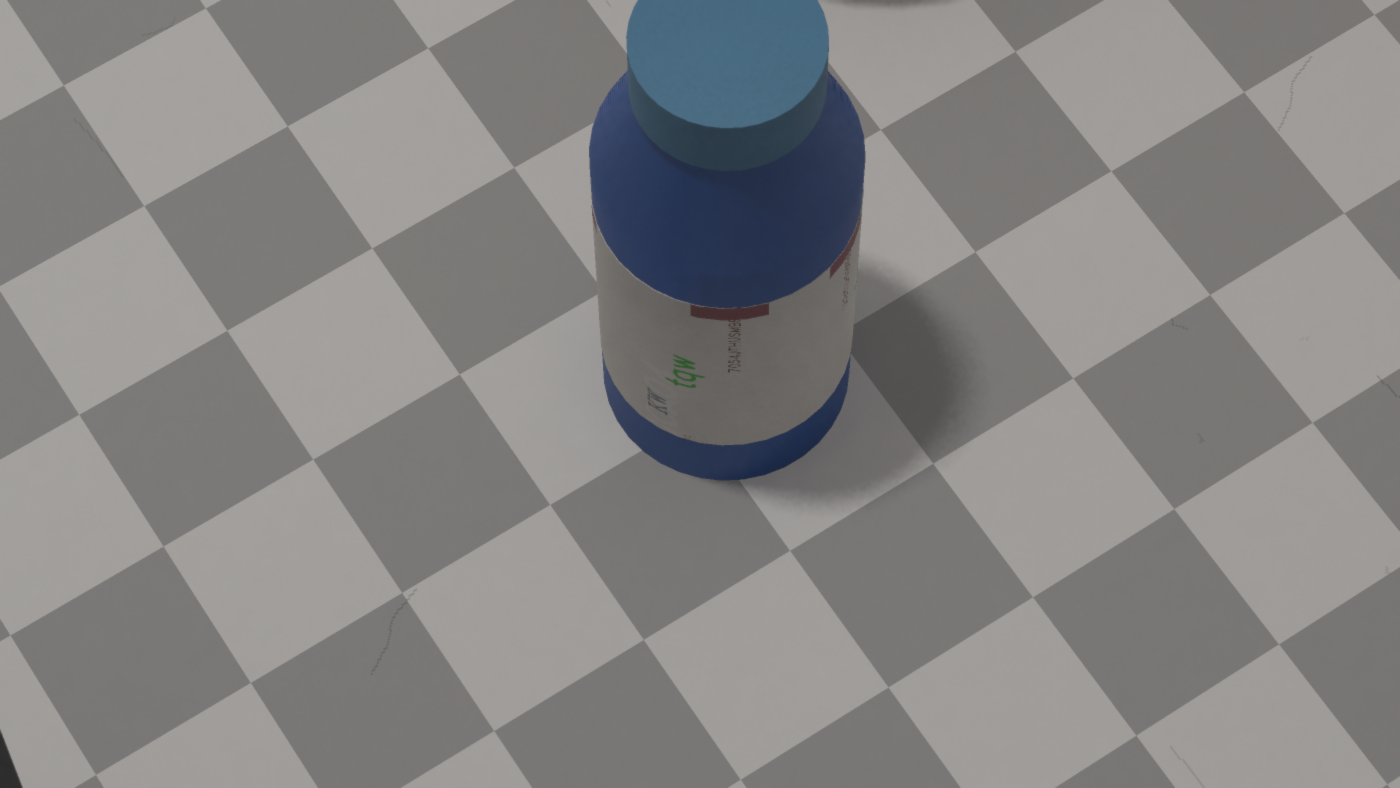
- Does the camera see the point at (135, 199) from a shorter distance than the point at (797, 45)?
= no
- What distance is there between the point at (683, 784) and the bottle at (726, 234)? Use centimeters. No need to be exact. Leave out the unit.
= 10
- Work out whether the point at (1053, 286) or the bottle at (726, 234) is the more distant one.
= point at (1053, 286)
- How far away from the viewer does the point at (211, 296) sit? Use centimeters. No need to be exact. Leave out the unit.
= 64
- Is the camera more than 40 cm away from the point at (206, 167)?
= yes
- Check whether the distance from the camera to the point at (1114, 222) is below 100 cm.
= yes
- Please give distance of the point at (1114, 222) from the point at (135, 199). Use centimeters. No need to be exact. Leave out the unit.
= 18
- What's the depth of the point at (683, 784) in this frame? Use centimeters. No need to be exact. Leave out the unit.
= 60
